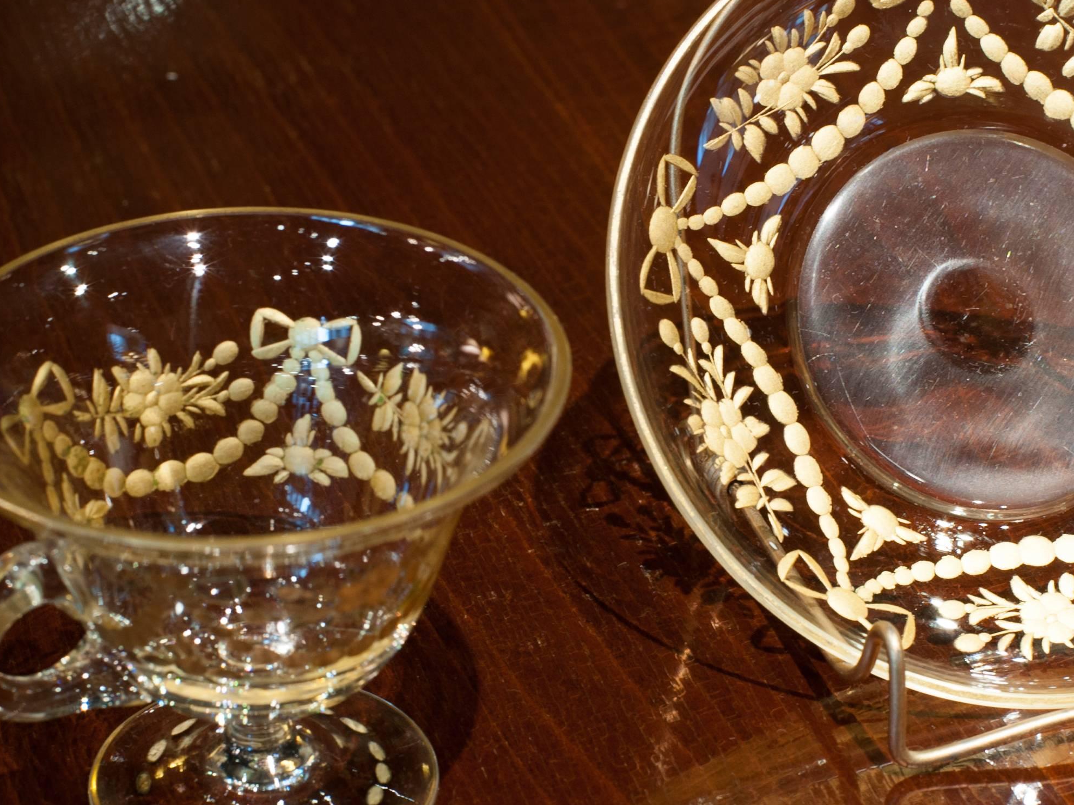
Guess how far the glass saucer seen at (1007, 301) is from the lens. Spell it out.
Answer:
Forty-eight centimetres.
